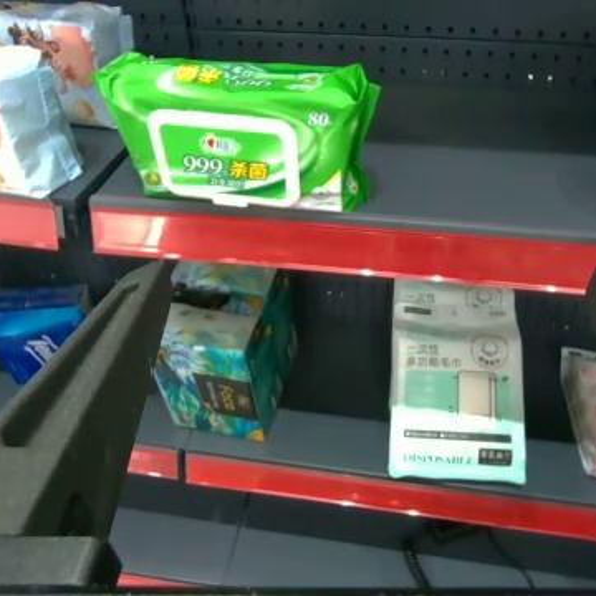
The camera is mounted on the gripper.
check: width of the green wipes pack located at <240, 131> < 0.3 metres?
yes
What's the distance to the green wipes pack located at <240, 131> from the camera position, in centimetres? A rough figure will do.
about 39 centimetres
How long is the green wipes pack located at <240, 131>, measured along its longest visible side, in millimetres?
about 181 millimetres
